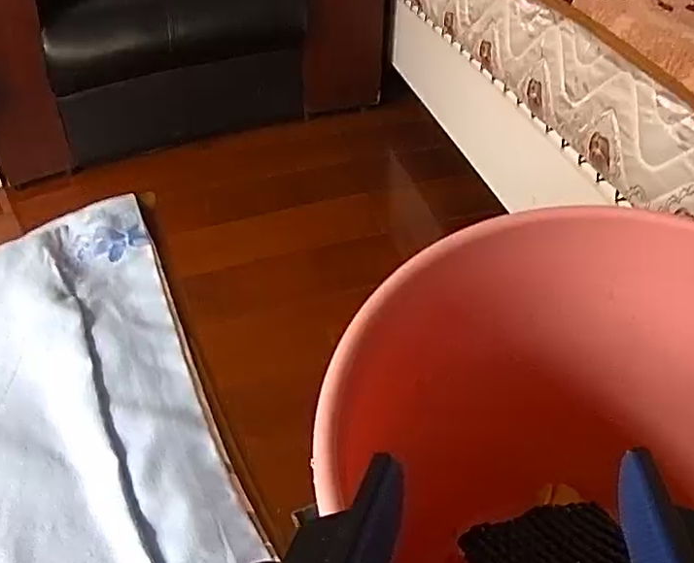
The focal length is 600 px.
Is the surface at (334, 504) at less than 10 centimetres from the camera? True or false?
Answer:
False
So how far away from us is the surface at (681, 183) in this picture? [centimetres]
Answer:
Looks like 51.1 centimetres.
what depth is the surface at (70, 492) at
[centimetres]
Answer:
About 19.8 centimetres.
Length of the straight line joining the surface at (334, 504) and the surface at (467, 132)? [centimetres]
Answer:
The distance is about 91.7 centimetres.
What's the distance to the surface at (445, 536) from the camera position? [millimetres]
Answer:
Approximately 273 millimetres.
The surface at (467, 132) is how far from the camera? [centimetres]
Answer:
I'd estimate 99.0 centimetres.
